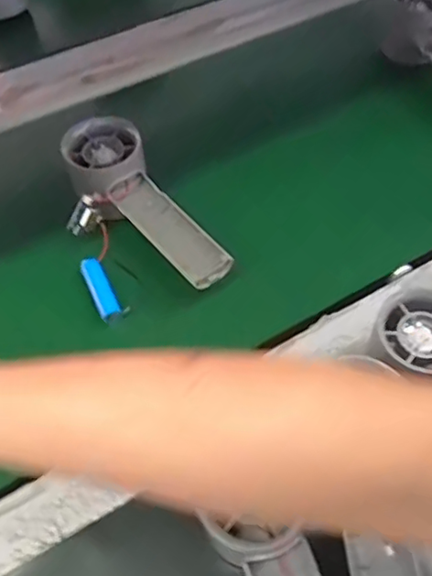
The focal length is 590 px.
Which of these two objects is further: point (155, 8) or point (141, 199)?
point (155, 8)

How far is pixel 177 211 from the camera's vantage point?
0.429m

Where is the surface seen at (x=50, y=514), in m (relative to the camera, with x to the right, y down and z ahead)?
(-0.094, 0.129, 0.335)

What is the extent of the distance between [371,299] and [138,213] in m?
0.176

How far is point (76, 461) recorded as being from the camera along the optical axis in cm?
24.6

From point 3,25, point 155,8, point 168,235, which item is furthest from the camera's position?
point 155,8

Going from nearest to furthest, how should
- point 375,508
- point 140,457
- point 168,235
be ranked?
point 375,508 < point 140,457 < point 168,235

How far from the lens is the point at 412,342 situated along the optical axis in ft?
1.110

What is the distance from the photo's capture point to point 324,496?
20.6cm

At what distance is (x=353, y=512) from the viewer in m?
0.205

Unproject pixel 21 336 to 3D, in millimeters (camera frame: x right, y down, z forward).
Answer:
(-162, 41, 500)

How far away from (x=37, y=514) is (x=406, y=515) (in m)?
0.223

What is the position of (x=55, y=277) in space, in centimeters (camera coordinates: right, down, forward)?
(-13.4, -0.9, 50.3)

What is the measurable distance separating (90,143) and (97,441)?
0.893 feet

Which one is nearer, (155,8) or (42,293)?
(42,293)

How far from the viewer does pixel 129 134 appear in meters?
0.447

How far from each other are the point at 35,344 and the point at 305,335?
23.7cm

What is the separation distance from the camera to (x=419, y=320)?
0.344 meters

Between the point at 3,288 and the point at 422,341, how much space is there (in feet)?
1.121

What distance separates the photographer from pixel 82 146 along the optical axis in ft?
1.457

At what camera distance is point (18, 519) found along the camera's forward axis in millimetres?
334

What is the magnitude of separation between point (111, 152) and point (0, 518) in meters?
0.261

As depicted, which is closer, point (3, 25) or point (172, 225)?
point (172, 225)
